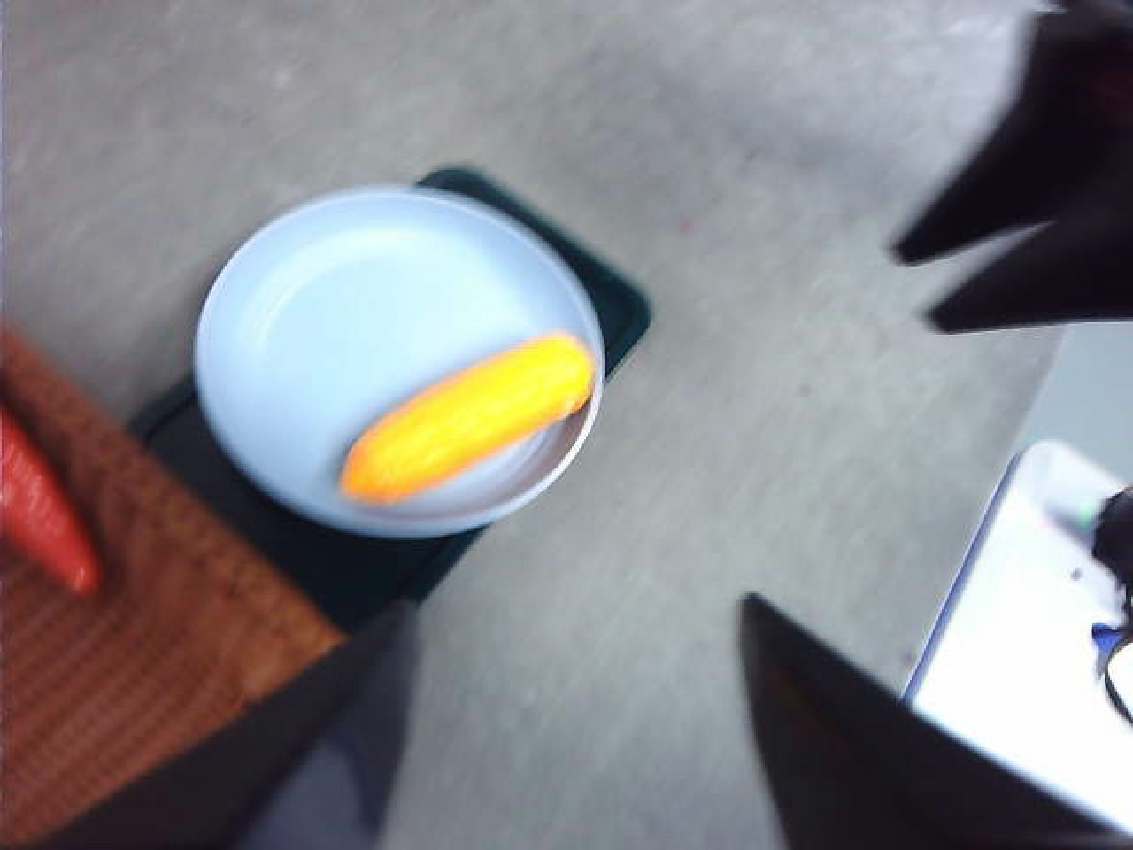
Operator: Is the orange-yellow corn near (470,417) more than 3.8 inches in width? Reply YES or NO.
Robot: NO
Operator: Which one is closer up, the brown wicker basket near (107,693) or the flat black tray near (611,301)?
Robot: the brown wicker basket
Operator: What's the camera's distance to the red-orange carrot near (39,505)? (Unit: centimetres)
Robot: 34 centimetres
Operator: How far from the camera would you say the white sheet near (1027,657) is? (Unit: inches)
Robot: 18 inches
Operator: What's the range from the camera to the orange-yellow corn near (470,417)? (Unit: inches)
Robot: 16 inches
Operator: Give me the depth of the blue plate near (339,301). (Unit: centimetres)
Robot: 45 centimetres
